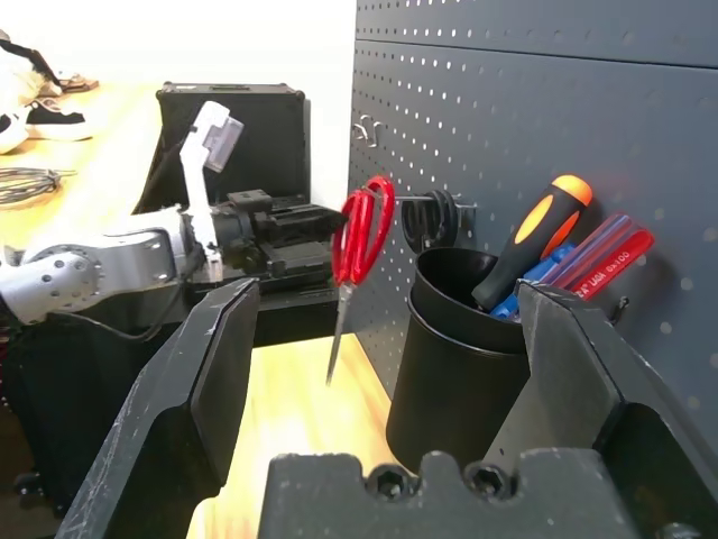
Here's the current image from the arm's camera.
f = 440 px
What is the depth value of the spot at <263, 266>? 35.5cm
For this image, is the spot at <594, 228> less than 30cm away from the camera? yes
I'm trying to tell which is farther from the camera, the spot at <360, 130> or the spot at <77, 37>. the spot at <77, 37>
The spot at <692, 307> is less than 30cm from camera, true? yes
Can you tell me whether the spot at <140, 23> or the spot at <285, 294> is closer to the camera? the spot at <285, 294>
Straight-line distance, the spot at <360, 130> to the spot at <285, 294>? 51.1cm
